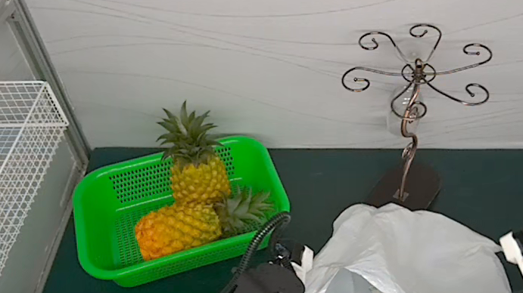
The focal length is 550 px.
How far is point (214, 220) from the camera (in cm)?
100.6
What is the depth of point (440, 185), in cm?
114.8
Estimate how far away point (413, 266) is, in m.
0.916
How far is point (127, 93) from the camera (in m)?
1.134
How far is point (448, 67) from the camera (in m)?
0.911
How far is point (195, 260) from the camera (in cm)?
99.8
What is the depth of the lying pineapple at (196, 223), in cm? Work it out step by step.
Edge pixels: (134, 238), (259, 208)
Real size ≈ 22.3 cm
Apparent size = sqrt((259 - 134)^2 + (238 - 208)^2) = 129 px
Depth = focal length * real size / apparent size = 550 * 22.3 / 129 = 95.1 cm
